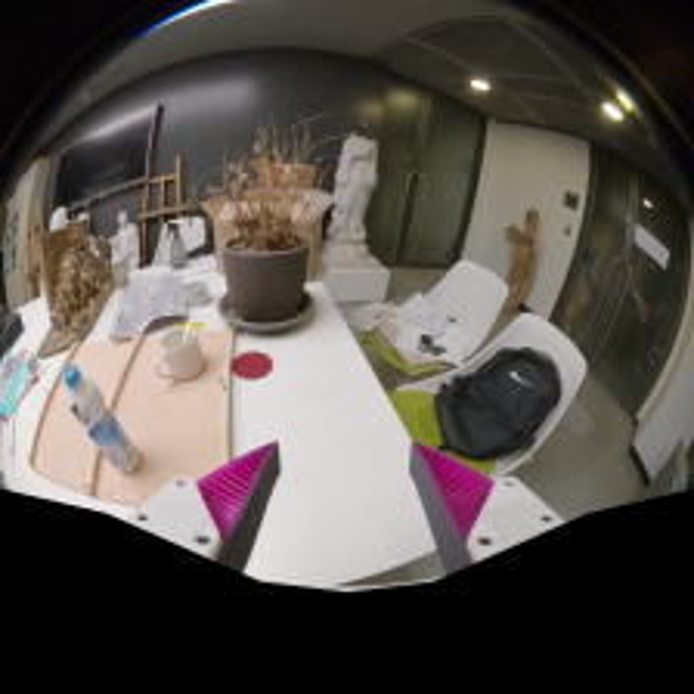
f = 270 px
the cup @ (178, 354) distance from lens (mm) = 448
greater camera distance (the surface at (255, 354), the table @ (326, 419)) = surface at (255, 354)
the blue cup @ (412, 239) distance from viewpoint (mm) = not in the image
